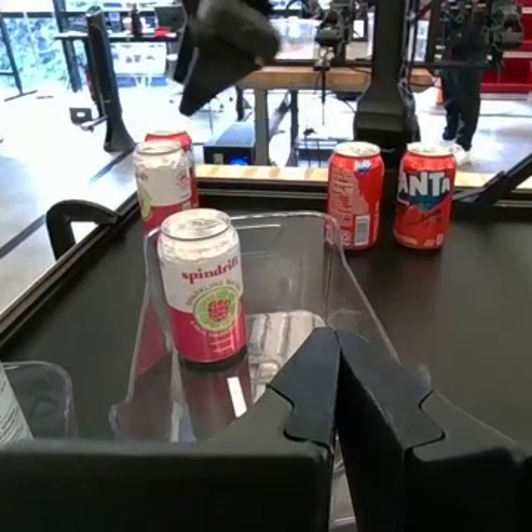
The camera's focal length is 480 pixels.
If a cord tied at the lens exactly reached the pink-and-white soda can seen at (200, 244), would it be too short for the red can seen at (356, 167)?
yes

With a barrier placed midway between the red can seen at (356, 167) and the pink-and-white soda can seen at (200, 244), which side of it in the image, right or left, would the arm reach to grab the red can seen at (356, 167)?
right

If a robot told to pick up whichever of the pink-and-white soda can seen at (200, 244) or the red can seen at (356, 167) is on the right grabbed the wrong one, which did it grab?
the pink-and-white soda can

